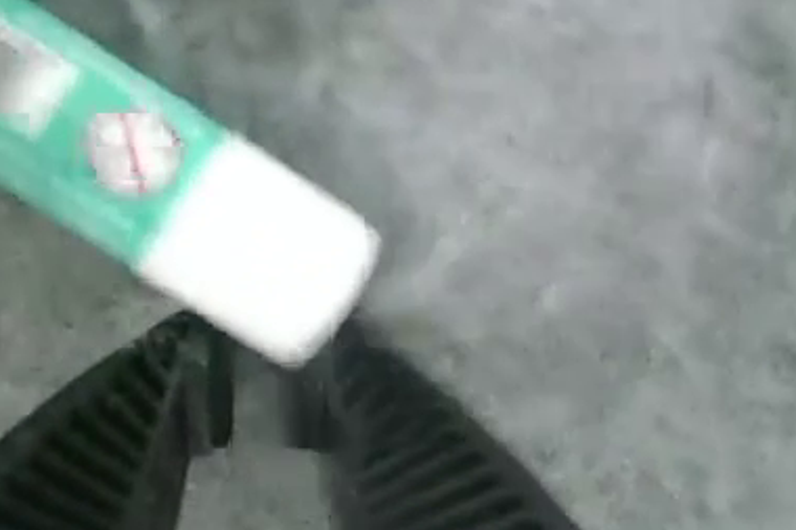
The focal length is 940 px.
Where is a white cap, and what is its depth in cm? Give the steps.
Pixel: (264, 252)
Endpoints: (181, 201), (348, 309)
Size in pixels = √((348 − 181)² + (309 − 201)²) = 199 px
Physical size ≈ 2.3 cm
Distance = focal length × physical size / size in pixels = 940 × 2.3 / 199 = 10.9 cm
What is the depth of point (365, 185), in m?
0.122
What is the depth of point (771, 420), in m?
0.129
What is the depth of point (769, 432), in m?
0.129
